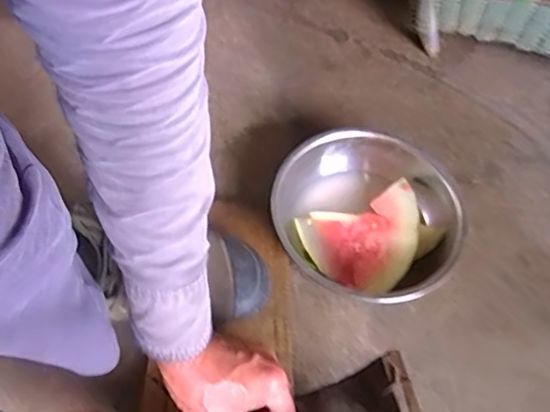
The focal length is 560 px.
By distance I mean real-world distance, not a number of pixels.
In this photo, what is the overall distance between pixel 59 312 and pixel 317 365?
0.293 meters

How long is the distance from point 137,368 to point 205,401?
14.4 cm

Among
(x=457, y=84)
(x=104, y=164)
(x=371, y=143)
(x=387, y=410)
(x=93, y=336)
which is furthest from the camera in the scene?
(x=457, y=84)

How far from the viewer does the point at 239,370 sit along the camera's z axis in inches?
17.51

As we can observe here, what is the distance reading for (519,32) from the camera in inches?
27.79

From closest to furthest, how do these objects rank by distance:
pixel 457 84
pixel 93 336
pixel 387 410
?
pixel 93 336, pixel 387 410, pixel 457 84

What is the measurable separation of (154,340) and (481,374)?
34.3 centimetres

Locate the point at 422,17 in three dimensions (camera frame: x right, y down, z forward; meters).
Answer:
(0.181, -0.236, 0.724)

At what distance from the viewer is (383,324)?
609 millimetres

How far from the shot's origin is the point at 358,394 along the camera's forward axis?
527 mm

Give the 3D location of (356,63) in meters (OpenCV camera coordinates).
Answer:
(0.107, -0.192, 0.766)

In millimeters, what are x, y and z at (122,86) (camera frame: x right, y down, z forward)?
(-85, -67, 304)

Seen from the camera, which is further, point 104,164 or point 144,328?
point 144,328

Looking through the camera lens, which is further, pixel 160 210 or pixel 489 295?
pixel 489 295

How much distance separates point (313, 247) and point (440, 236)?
0.422 ft

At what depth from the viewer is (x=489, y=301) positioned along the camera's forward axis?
625 millimetres

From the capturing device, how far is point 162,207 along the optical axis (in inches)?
13.75

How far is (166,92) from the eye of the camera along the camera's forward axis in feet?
1.025

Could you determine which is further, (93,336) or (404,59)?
(404,59)

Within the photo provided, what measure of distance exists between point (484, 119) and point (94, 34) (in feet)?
1.873

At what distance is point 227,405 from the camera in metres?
0.439

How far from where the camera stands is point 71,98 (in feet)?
1.060

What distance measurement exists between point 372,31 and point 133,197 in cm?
55.0
